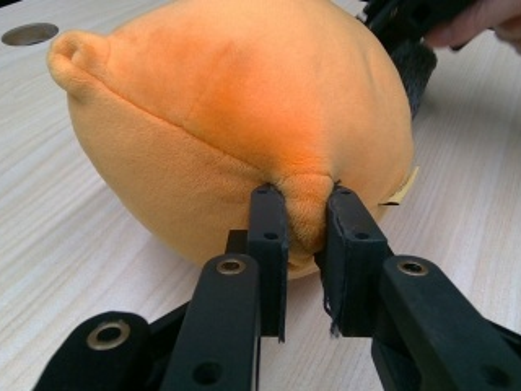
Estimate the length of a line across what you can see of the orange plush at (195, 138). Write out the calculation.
True size ~ 12.1 cm
Edges: (78, 138), (409, 138)
Apparent size = 409 - 78 = 331 px
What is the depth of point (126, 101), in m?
0.096
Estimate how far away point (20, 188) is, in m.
0.203
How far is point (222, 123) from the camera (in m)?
0.111
